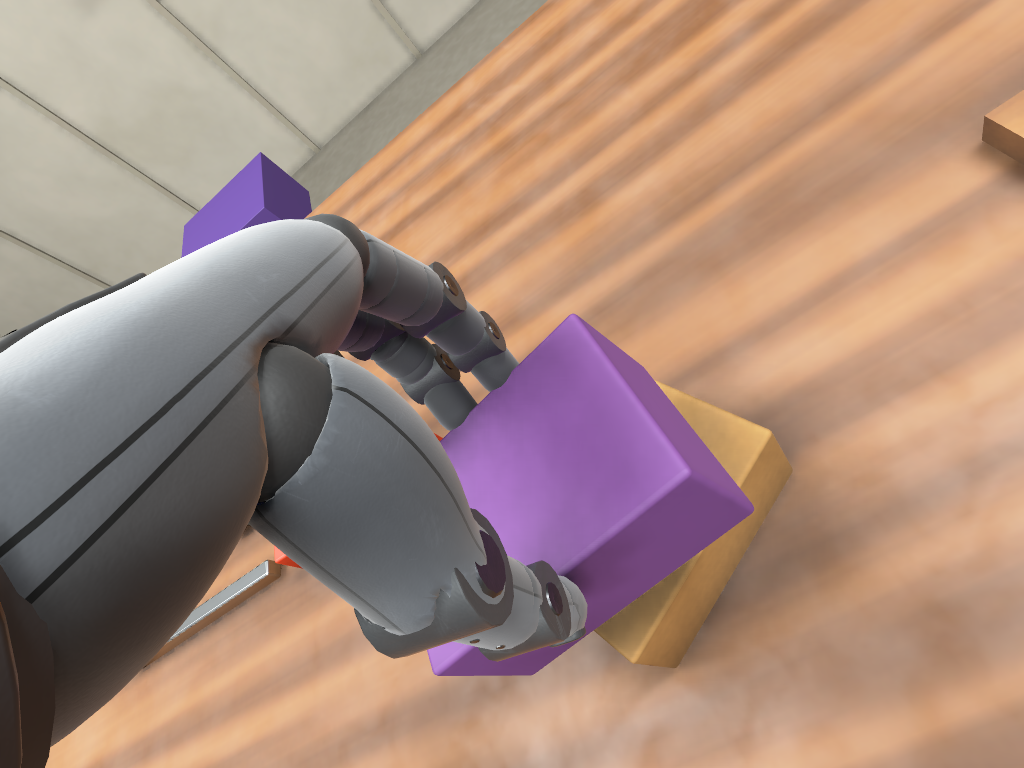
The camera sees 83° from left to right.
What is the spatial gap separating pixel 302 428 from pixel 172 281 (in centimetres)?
2.8

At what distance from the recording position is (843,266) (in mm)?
277

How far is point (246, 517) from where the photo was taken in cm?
7.3

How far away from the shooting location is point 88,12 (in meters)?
2.016

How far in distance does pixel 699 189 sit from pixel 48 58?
2703 mm

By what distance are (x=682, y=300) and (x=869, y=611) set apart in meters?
0.171

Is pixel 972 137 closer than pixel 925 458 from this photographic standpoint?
No

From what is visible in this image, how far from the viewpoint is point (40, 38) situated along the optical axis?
2.029 meters

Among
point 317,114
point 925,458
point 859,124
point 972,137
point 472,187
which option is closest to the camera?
point 925,458

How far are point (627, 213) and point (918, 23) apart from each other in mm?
178

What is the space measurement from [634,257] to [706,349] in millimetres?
82

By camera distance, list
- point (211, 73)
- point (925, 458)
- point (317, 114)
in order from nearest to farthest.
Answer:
1. point (925, 458)
2. point (211, 73)
3. point (317, 114)

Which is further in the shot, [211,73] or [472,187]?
[211,73]

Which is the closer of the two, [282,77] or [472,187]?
[472,187]

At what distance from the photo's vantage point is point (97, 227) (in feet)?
8.408

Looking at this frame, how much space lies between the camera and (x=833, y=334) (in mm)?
266

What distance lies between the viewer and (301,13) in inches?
86.82

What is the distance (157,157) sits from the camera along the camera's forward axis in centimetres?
242.6

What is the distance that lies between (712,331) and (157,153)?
2809 mm

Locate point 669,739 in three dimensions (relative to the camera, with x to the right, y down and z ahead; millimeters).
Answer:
(64, 145, 235)

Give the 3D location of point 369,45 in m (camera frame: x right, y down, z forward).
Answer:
(-0.583, -1.386, 2.356)

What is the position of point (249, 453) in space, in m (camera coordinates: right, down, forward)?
(-0.033, 0.009, 0.073)

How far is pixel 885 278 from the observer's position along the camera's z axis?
0.264 metres
